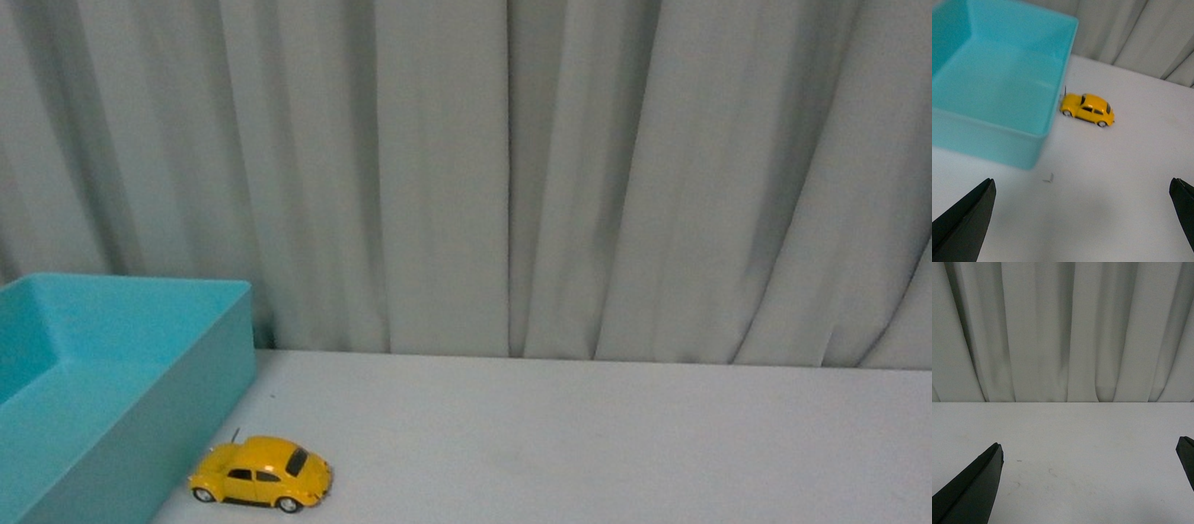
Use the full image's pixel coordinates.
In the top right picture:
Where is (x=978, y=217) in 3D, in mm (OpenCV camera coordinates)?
(-32, 33, 82)

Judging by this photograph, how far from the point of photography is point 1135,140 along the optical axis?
1.404 feet

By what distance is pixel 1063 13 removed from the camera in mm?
480

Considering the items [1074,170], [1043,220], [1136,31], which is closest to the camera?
[1043,220]

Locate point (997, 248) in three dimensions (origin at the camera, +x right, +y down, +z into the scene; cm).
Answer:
(-8.0, 14.3, 26.0)

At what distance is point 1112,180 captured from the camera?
360 mm

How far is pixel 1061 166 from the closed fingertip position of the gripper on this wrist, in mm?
252

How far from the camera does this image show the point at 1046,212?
30.1 centimetres

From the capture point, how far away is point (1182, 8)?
0.425 meters

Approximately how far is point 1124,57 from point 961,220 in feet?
1.801

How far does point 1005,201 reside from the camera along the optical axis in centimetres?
29.6

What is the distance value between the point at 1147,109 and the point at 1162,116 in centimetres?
3.6

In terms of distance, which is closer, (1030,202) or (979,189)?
(979,189)

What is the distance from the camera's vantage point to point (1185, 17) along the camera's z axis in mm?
438

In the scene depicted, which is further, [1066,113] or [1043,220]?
[1066,113]

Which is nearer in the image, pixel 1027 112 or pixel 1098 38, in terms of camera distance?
pixel 1027 112

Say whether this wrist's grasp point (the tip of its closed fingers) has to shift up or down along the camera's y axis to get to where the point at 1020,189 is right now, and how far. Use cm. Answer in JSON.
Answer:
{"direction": "down", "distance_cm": 6.1}

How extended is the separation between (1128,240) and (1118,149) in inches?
6.10

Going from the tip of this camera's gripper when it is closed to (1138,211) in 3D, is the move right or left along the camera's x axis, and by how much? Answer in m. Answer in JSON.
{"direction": "right", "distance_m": 0.110}

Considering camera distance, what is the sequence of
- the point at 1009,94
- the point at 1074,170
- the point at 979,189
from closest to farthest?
the point at 979,189
the point at 1074,170
the point at 1009,94

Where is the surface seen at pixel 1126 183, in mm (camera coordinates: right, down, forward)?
(106, 88, 363)

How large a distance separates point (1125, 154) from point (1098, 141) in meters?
0.055

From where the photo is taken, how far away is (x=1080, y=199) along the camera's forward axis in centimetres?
32.5

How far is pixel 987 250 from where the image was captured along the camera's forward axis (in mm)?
257

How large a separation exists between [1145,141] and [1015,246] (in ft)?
0.999

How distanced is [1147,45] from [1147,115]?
0.539ft

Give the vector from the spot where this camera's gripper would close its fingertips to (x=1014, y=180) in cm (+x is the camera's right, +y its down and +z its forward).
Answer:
(-7.9, 5.0, 21.5)
